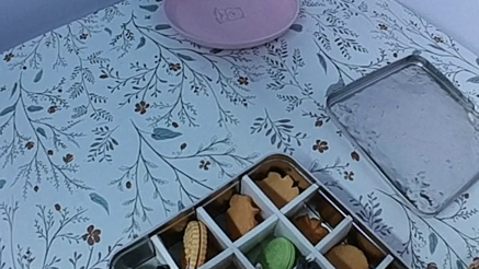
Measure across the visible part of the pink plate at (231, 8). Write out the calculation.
Real size ≈ 19.4 cm
Edge pixels: (164, 9), (298, 9)
Apparent size = 298 - 164 = 134 px
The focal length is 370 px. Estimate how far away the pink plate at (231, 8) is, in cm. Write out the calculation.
Depth = focal length * real size / apparent size = 370 * 19.4 / 134 = 53.6 cm
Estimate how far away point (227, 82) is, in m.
0.455
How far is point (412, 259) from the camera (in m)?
0.294
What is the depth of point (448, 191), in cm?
33.9
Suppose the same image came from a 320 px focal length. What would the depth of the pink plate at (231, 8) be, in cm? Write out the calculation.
Depth = focal length * real size / apparent size = 320 * 19.4 / 134 = 46.3 cm
